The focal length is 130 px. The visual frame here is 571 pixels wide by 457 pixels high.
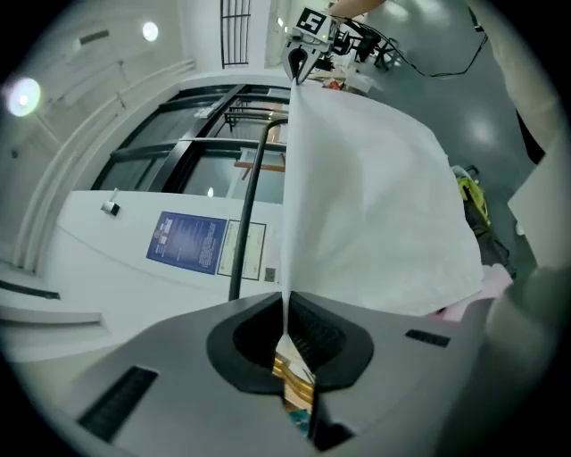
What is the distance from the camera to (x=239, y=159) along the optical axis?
146.6 cm

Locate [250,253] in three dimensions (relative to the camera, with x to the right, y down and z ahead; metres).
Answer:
(-0.178, 0.138, 0.665)

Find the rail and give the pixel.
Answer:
[253, 187]

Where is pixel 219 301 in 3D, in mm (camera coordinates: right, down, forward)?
(-317, 357, 561)

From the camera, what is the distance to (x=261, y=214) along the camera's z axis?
75.9 centimetres

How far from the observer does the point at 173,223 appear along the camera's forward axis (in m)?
0.659

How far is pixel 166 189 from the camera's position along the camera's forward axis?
104.6cm

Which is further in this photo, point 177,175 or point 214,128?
point 214,128

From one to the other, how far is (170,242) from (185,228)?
0.116 metres

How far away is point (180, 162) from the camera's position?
1.167 metres

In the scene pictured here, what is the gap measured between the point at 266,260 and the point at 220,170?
1.253 m

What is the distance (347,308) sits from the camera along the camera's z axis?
0.072 meters

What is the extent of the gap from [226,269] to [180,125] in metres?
2.627

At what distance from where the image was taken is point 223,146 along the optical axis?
139.5cm

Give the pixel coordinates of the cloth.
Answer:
(376, 206)

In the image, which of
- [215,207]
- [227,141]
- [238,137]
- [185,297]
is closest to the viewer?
[185,297]

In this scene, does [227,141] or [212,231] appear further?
[227,141]

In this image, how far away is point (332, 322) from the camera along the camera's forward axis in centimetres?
6.2

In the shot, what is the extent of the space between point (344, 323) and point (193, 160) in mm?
1902
